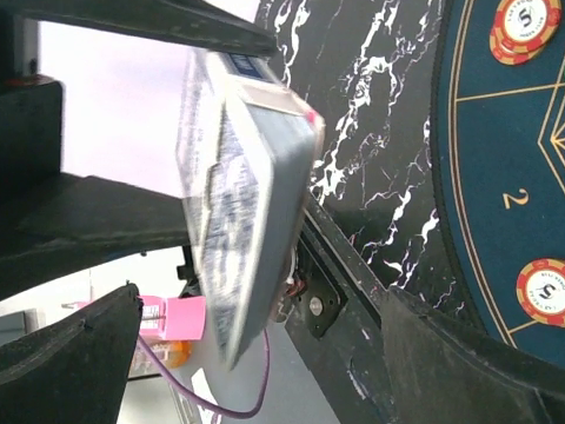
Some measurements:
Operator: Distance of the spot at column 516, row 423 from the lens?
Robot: approximately 67mm
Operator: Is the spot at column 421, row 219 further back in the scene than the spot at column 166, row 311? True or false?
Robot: false
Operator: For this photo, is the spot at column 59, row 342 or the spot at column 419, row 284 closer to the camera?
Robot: the spot at column 59, row 342
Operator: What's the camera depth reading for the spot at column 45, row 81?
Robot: approximately 167mm
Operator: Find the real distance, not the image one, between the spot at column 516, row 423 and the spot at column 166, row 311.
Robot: approximately 688mm
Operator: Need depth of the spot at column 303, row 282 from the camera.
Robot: approximately 515mm
